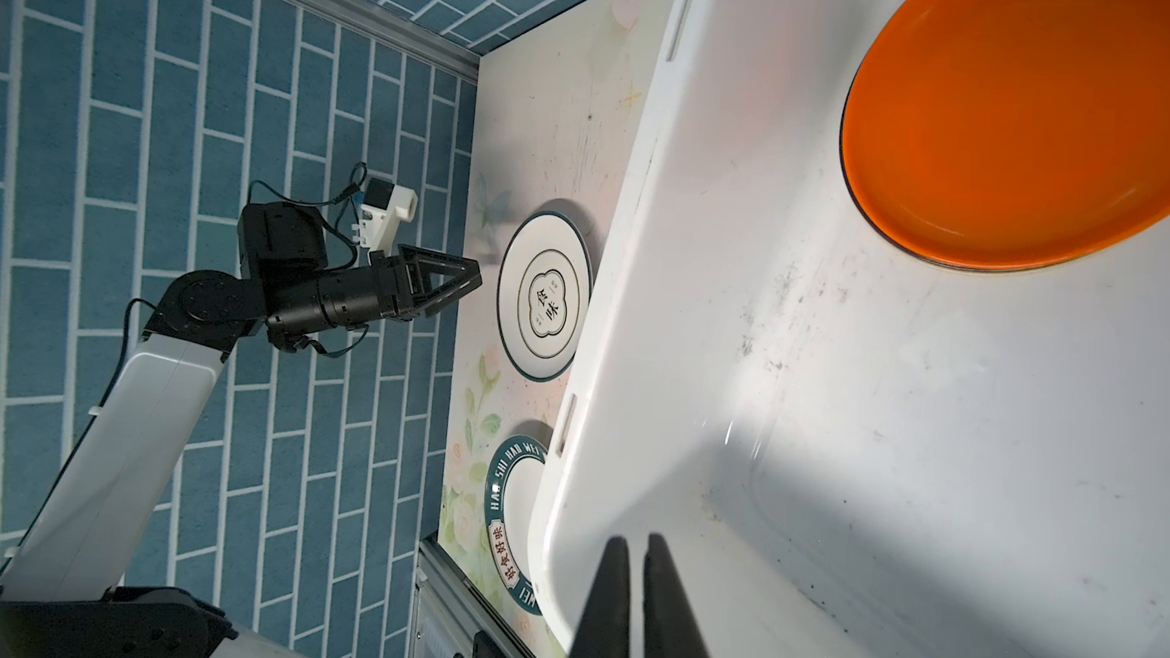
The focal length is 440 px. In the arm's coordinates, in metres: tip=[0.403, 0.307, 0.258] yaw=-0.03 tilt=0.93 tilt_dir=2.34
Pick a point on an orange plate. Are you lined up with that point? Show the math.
Orange plate: pixel (1042, 119)
Spot straight below the gripper: (895, 434)
Offset right in the image ≈ 0.079 m
Offset up in the image ≈ 0.147 m
Image right, in the arm's axes = (cos(yaw), sin(yaw)) = (cos(-0.03), sin(-0.03)) = (1.000, -0.030)
Image up, in the arm's axes = (-sin(yaw), cos(yaw)) = (0.030, 1.000)
Move = offset right * image right + offset up * image up = 0.079 * (1.000, -0.030) + 0.147 * (0.030, 1.000) = (0.083, 0.145) m
Target = tip + move = (0.403, 0.307) + (0.083, 0.145) = (0.486, 0.452) m
Length of the move = sqrt(0.083^2 + 0.145^2) = 0.167 m
Lined up (within 0.02 m)? 0.167 >= 0.02, so no
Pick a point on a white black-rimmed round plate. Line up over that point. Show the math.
White black-rimmed round plate: pixel (547, 272)
Spot straight below the gripper: (895, 434)
Offset right in the image ≈ -0.349 m
Offset up in the image ≈ 0.143 m
Image right, in the arm's axes = (cos(yaw), sin(yaw)) = (cos(-0.03), sin(-0.03)) = (1.000, -0.030)
Image up, in the arm's axes = (-sin(yaw), cos(yaw)) = (0.030, 1.000)
Move = offset right * image right + offset up * image up = -0.349 * (1.000, -0.030) + 0.143 * (0.030, 1.000) = (-0.345, 0.153) m
Target = tip + move = (0.403, 0.307) + (-0.345, 0.153) = (0.058, 0.460) m
Length of the move = sqrt((-0.345)^2 + 0.153^2) = 0.377 m
Lined up to begin with (within 0.02 m)? 0.377 >= 0.02, so no
